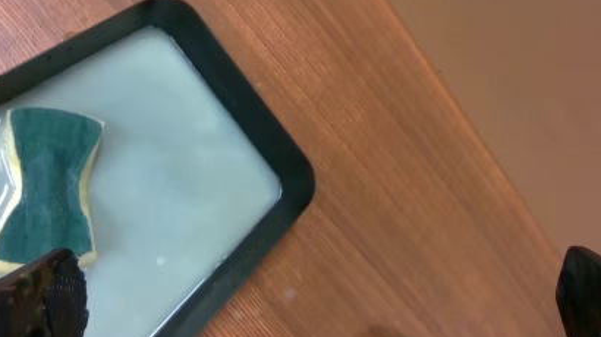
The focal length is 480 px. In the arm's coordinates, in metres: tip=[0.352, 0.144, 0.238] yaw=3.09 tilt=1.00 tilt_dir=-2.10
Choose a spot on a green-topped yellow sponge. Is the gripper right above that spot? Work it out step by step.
Green-topped yellow sponge: at (49, 147)
Where the gripper would land: (74, 287)
Gap right in the picture ≈ -0.033 m
Gap up in the picture ≈ 0.074 m
Picture right, in the arm's axes = (cos(yaw), sin(yaw)) = (cos(3.09), sin(3.09)) = (-0.999, 0.052)
Picture up, in the arm's axes = (-sin(yaw), cos(yaw)) = (-0.052, -0.999)
Move = gap right × picture right + gap up × picture up = -0.033 × (-0.999, 0.052) + 0.074 × (-0.052, -0.999) = (0.029, -0.076) m
New position = tip + move = (0.352, 0.144) + (0.029, -0.076) = (0.381, 0.068) m
Length of the move = √(0.029² + (-0.076)²) = 0.081 m
Lined up (within 0.02 m)? 0.081 ≥ 0.02, so no
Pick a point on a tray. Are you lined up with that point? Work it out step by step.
Tray: at (208, 156)
Where the gripper would land: (74, 287)
Gap right in the picture ≈ 0.075 m
Gap up in the picture ≈ 0.095 m
Picture right, in the arm's axes = (cos(yaw), sin(yaw)) = (cos(3.09), sin(3.09)) = (-0.999, 0.052)
Picture up, in the arm's axes = (-sin(yaw), cos(yaw)) = (-0.052, -0.999)
Move = gap right × picture right + gap up × picture up = 0.075 × (-0.999, 0.052) + 0.095 × (-0.052, -0.999) = (-0.080, -0.091) m
New position = tip + move = (0.352, 0.144) + (-0.080, -0.091) = (0.272, 0.053) m
Length of the move = √((-0.080)² + (-0.091)²) = 0.121 m
Lined up (within 0.02 m)? 0.121 ≥ 0.02, so no
